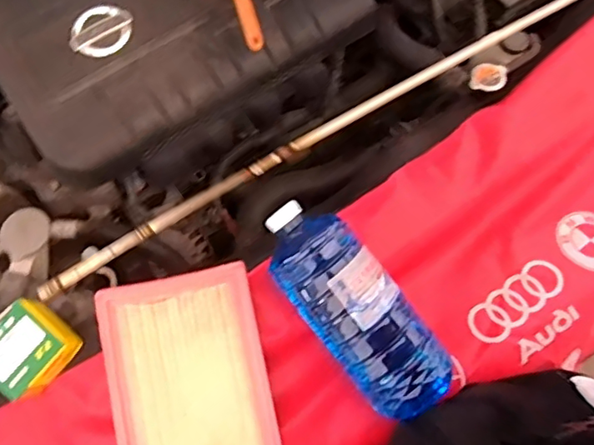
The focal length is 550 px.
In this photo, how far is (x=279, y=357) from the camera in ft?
2.116

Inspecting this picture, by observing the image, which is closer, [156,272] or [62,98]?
[62,98]

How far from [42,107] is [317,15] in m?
0.375

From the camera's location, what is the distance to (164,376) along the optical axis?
60.1cm

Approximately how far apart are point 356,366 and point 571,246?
34.6cm

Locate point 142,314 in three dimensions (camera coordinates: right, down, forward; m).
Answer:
(-0.172, 0.100, 0.604)

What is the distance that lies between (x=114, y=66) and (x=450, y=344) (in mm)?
544

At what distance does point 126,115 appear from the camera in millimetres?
659

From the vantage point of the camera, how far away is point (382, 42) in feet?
2.697

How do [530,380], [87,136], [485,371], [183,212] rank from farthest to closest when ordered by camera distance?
[485,371] > [87,136] > [530,380] > [183,212]

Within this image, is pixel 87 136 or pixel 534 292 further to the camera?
pixel 534 292

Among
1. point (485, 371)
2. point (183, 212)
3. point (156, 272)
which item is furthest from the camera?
point (156, 272)

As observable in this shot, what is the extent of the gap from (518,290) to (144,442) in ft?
1.580

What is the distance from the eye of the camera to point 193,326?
2.016 feet

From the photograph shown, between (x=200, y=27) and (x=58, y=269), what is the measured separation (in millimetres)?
376

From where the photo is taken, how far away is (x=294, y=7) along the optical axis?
0.719 meters

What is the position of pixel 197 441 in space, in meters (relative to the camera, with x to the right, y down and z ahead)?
(-0.107, 0.228, 0.595)

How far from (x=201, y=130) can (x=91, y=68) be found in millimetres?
162

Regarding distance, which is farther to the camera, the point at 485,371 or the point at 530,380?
the point at 485,371

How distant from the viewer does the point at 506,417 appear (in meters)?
0.509

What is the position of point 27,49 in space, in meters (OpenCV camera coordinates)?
(-0.333, -0.213, 0.636)

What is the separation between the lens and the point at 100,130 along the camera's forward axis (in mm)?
651

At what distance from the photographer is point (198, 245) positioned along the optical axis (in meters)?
0.830
